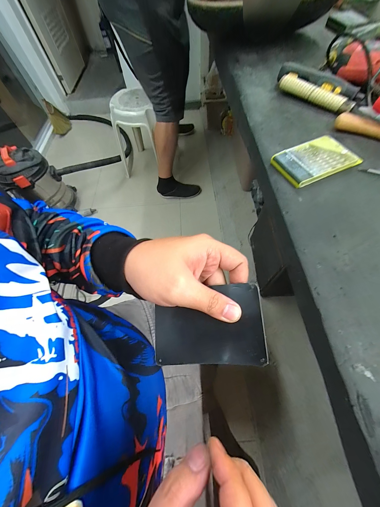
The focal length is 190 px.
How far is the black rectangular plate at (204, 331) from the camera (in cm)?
17.8
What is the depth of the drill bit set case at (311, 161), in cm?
32.8
